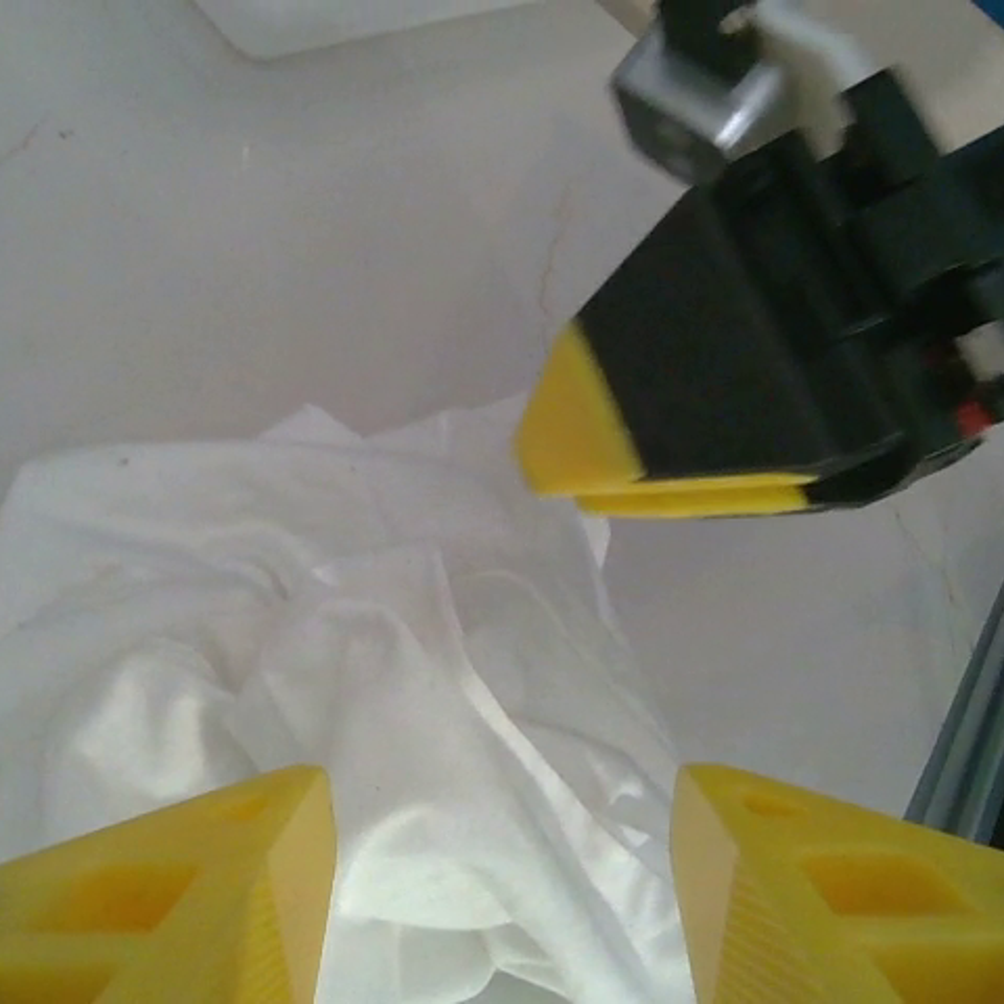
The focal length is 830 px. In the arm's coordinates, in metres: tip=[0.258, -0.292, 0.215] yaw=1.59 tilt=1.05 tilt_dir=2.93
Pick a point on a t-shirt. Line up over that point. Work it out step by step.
T-shirt: at (344, 691)
Spot straight below the gripper: (270, 937)
Error right in the image ≈ -0.004 m
Error up in the image ≈ 0.042 m
Image right, in the arm's axes = (cos(yaw), sin(yaw)) = (cos(1.59), sin(1.59)) = (-0.019, 1.000)
Image up, in the arm's axes = (-sin(yaw), cos(yaw)) = (-1.000, -0.019)
Move = error right × image right + error up × image up = -0.004 × (-0.019, 1.000) + 0.042 × (-1.000, -0.019) = (-0.042, -0.005) m
Goal = tip + move = (0.258, -0.292) + (-0.042, -0.005) = (0.216, -0.297) m
Distance to move = √((-0.042)² + (-0.005)²) = 0.042 m
Lined up to begin with (within 0.02 m)? 0.042 ≥ 0.02, so no
